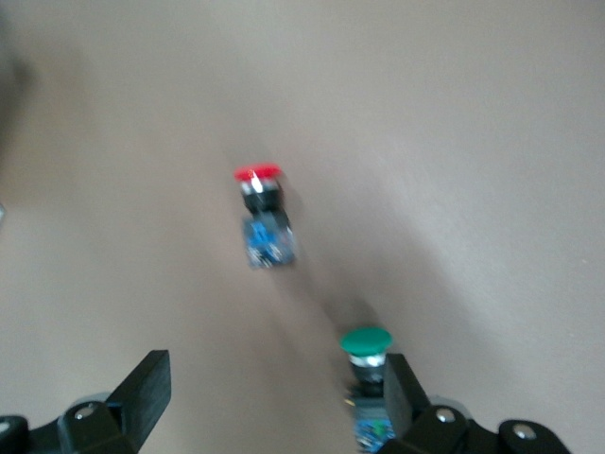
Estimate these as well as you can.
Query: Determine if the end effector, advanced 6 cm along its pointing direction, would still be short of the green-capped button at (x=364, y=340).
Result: Yep.
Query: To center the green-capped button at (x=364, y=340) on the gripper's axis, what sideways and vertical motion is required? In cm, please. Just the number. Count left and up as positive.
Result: -5.6, -3.7
